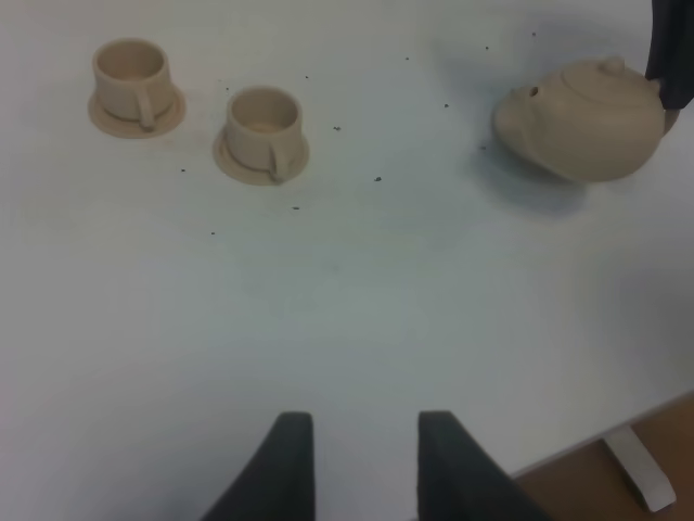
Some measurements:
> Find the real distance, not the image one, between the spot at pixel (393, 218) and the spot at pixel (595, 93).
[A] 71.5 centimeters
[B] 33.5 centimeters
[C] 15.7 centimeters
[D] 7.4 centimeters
C
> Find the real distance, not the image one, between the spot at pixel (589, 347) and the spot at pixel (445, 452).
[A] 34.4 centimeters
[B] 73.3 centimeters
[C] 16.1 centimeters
A
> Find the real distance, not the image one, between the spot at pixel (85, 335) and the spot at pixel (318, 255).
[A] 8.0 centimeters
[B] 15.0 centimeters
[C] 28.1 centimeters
B
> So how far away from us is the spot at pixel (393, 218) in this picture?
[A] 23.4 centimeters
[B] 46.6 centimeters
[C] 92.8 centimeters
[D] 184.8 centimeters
B
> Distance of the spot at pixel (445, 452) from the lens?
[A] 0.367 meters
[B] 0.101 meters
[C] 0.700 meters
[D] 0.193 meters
B
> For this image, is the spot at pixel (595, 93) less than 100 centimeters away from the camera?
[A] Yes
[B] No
A
